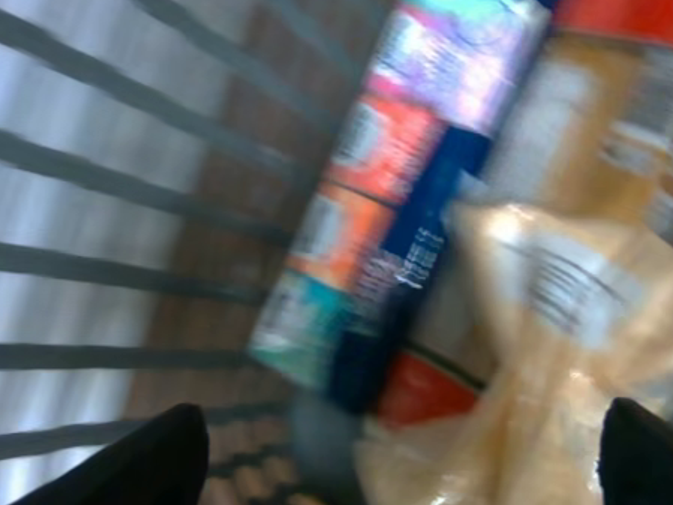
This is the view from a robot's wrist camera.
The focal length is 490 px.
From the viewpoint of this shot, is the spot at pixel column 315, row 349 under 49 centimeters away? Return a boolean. true
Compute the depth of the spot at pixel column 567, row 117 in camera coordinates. approx. 22.5 centimeters
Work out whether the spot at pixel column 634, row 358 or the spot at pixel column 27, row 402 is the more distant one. the spot at pixel column 27, row 402
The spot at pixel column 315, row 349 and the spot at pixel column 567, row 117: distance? approx. 17.1 centimeters
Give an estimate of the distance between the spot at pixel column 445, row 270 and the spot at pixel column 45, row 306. approx. 16.7 centimeters
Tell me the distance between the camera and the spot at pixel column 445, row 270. approx. 23.4 centimeters
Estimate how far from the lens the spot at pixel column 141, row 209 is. approx. 21.0 centimeters
